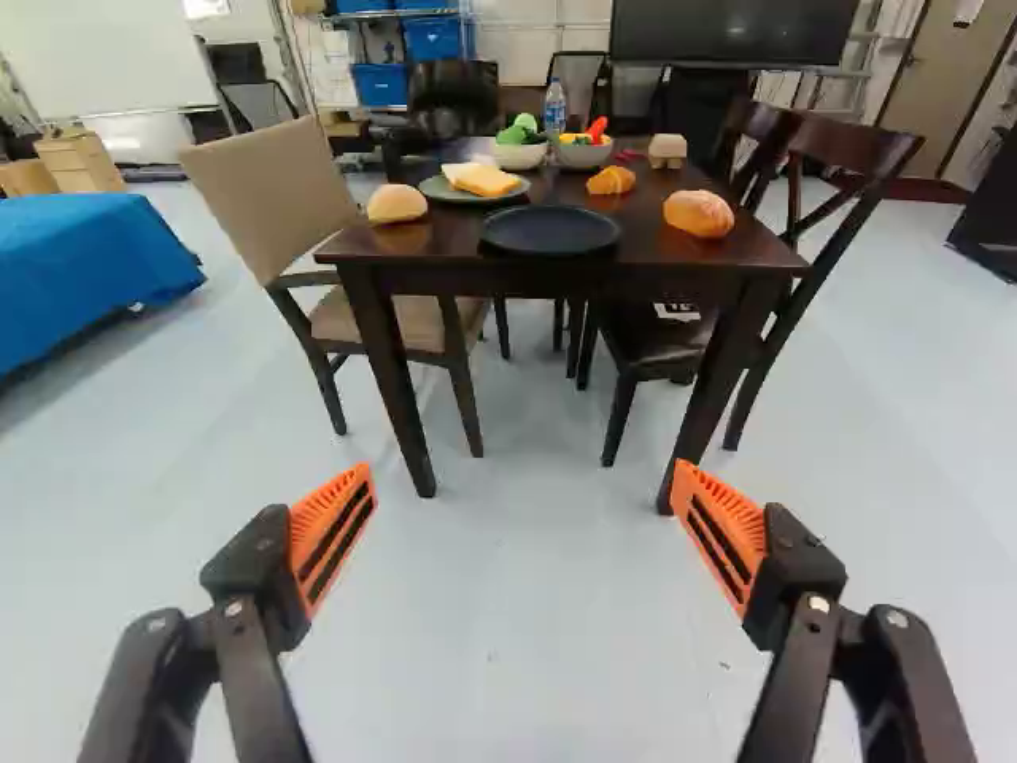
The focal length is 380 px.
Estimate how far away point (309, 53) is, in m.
2.974
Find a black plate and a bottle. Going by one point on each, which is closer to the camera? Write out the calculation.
Black plate: pixel (531, 231), depth ≈ 64.0 cm
Bottle: pixel (556, 112), depth ≈ 97.1 cm
Depths: 64.0 < 97.1
Closer: black plate
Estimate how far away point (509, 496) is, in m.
1.044
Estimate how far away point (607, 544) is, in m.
0.945
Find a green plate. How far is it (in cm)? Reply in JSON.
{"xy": [436, 186], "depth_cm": 80.7}
